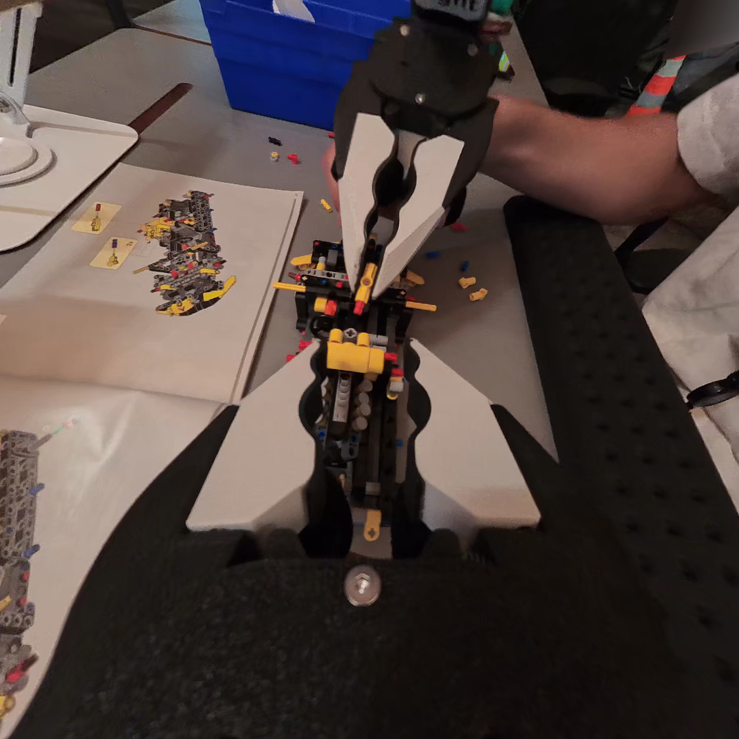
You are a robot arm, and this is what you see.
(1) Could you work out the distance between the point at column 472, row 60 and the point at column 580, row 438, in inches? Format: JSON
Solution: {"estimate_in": 9.8}
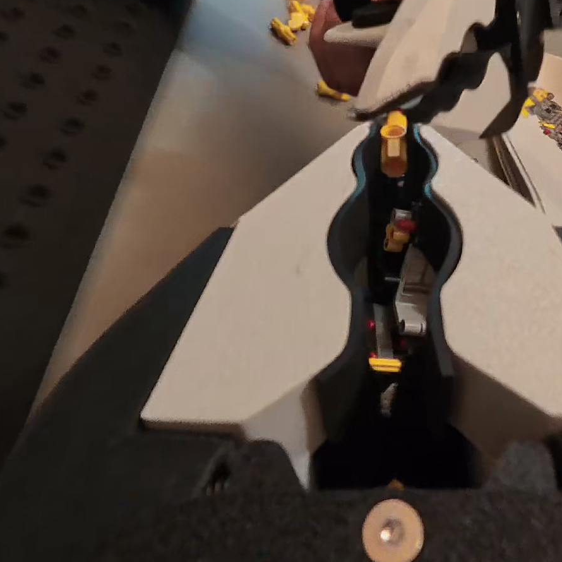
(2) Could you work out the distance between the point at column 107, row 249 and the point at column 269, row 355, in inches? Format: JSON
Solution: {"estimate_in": 7.8}
